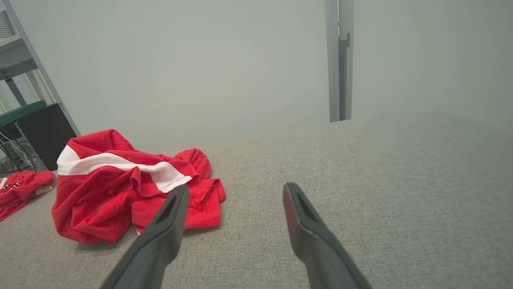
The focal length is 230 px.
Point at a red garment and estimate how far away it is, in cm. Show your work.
Position in the image: (118, 180)
Opposite edges: (57, 195), (210, 170)
Size in the image = √((210 - 57)² + (195 - 170)²) = 155 px
Real size ≈ 19.5 cm
Distance from the camera = focal length · real size / size in the image = 230 · 19.5 / 155 = 28.9 cm
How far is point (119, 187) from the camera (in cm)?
28.0
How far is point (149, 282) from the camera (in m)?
0.067
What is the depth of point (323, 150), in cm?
37.0
